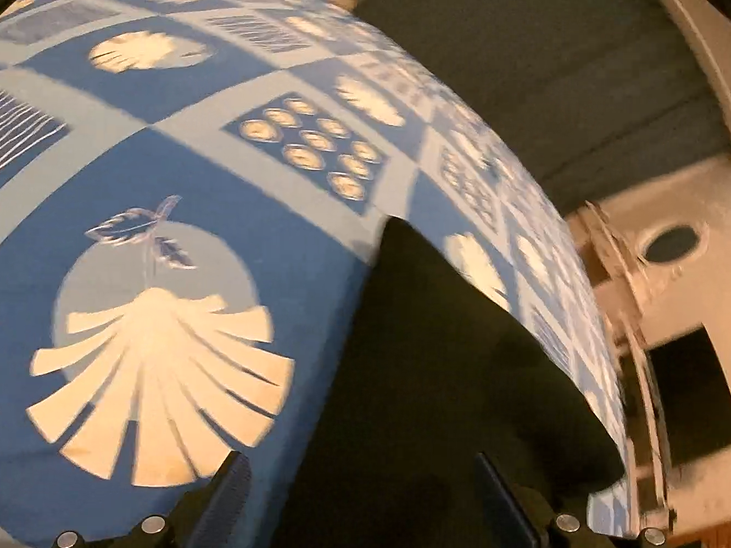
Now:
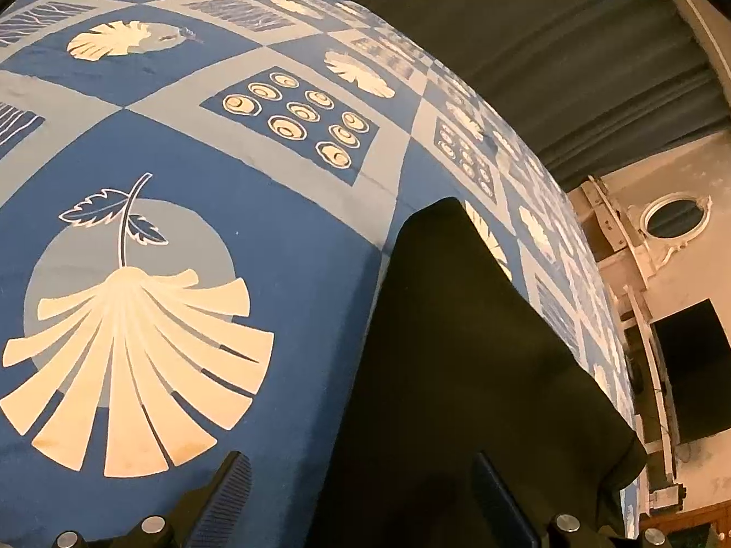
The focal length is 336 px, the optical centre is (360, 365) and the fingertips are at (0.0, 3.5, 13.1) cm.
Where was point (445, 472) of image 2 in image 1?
[437, 476]
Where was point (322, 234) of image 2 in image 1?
[335, 265]
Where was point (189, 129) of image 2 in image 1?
[212, 152]
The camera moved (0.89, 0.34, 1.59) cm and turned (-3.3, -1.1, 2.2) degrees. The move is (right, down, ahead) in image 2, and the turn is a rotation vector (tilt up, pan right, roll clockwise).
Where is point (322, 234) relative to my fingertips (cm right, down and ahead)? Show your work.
In image 1: (335, 265)
Lens distortion: too large to triangulate
Depth ~ 20.2 cm
Right of the camera ~ -2.4 cm
Down from the camera ~ -8.4 cm
From the fingertips = (right, down, depth) - fingertips = (-2.4, -8.4, 20.2) - (0.0, 3.5, 13.1) = (-2.4, -11.9, 7.1) cm
If I closed now, would that point be between the fingertips? no
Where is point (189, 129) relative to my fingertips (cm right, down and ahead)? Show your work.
In image 1: (212, 152)
Lens distortion: too large to triangulate
Depth ~ 16.4 cm
Right of the camera ~ -11.6 cm
Down from the camera ~ -16.0 cm
From the fingertips = (right, down, depth) - fingertips = (-11.6, -16.0, 16.4) - (0.0, 3.5, 13.1) = (-11.6, -19.5, 3.3) cm
If I closed now, would that point be between the fingertips? no
